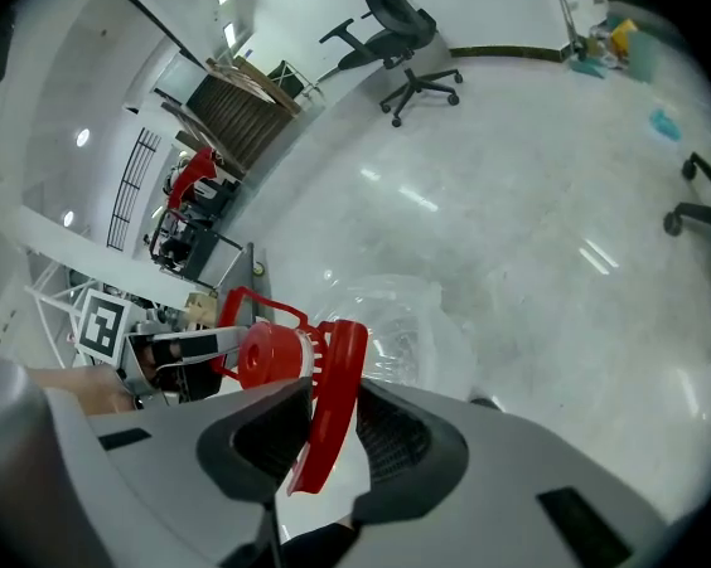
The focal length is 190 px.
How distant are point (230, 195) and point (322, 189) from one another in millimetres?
1826

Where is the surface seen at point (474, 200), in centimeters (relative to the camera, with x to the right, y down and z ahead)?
(42.3, -29.1, 59.2)

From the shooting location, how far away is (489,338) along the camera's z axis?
0.446 metres

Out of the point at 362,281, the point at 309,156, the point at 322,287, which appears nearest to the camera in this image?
the point at 362,281

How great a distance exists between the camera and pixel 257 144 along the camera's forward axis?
2.516m

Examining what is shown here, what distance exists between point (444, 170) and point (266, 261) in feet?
4.330

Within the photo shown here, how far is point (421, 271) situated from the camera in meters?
0.625

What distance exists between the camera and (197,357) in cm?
13.7

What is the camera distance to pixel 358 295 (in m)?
0.741

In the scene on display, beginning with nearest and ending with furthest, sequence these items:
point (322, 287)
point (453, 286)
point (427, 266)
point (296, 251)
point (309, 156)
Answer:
point (453, 286) → point (427, 266) → point (322, 287) → point (296, 251) → point (309, 156)

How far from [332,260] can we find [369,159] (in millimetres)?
709

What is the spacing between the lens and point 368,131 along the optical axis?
4.040 feet

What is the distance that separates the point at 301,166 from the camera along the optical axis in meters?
1.403

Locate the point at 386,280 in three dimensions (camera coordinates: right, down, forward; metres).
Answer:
(0.113, -0.014, 0.693)

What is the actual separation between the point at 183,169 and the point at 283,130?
1573mm

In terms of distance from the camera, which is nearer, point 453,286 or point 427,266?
point 453,286

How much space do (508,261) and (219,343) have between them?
667 mm

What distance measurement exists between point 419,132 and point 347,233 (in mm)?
728

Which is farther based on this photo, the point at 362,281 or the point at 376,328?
the point at 362,281

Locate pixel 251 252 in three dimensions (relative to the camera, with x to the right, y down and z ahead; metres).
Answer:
(-0.754, -0.235, 1.255)

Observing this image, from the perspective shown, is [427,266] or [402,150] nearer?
[427,266]

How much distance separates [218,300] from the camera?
1367 mm

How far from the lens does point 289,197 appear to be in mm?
1543
